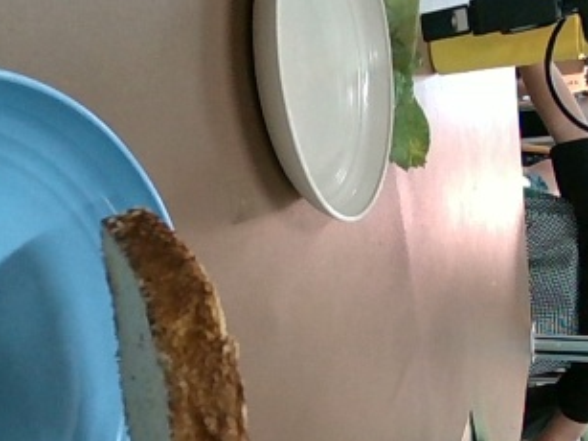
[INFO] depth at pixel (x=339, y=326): 53.7 centimetres
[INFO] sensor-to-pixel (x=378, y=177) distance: 55.5 centimetres
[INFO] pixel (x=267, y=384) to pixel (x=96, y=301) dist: 16.8 centimetres
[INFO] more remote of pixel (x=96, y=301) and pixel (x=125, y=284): pixel (x=96, y=301)
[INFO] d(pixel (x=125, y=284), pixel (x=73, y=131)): 10.3 centimetres
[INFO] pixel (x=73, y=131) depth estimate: 25.3 centimetres
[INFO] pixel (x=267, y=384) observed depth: 42.4 centimetres
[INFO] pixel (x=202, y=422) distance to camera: 13.5 centimetres
